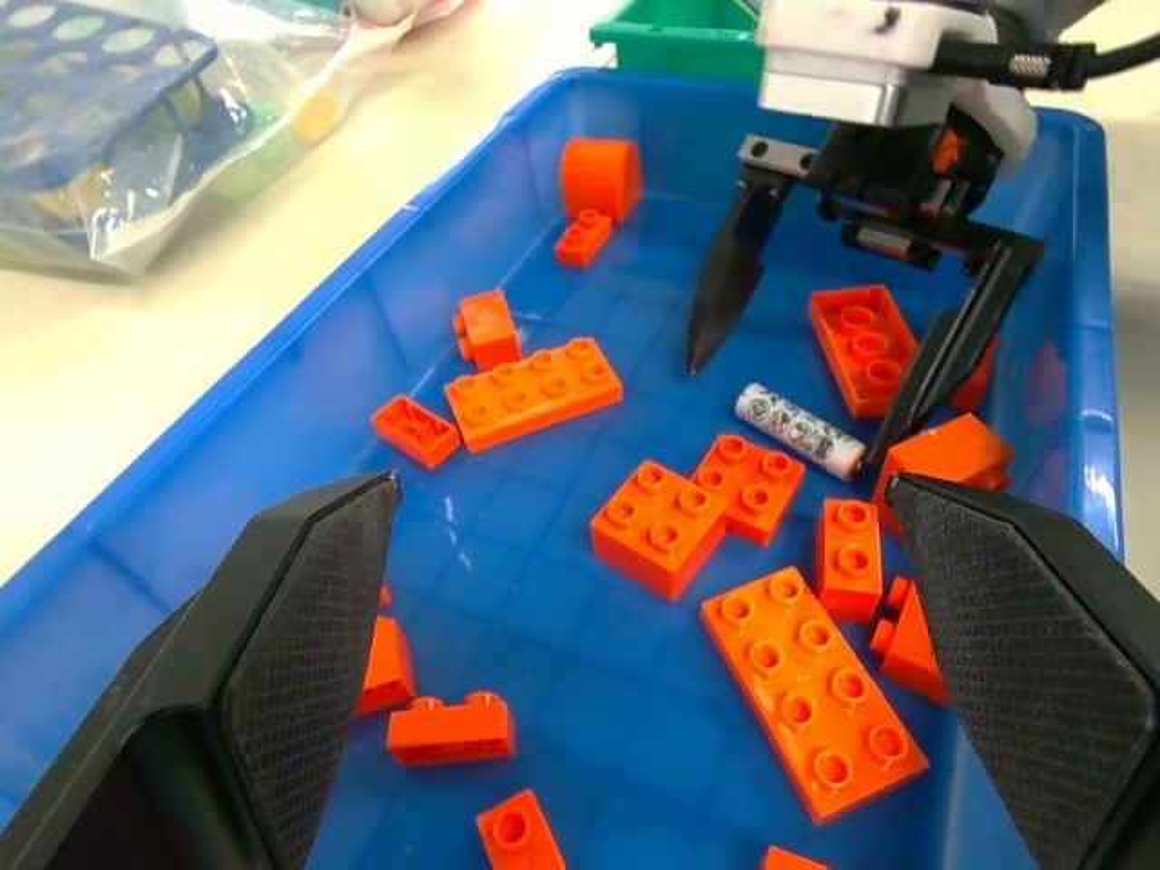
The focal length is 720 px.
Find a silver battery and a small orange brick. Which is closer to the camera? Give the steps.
Silver battery: pixel (763, 408), depth ≈ 24.0 cm
Small orange brick: pixel (658, 530), depth ≈ 20.4 cm
Depths: 20.4 < 24.0
Closer to the camera: small orange brick
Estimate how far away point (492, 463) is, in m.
0.25
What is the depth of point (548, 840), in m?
0.16
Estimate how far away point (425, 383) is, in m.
0.28
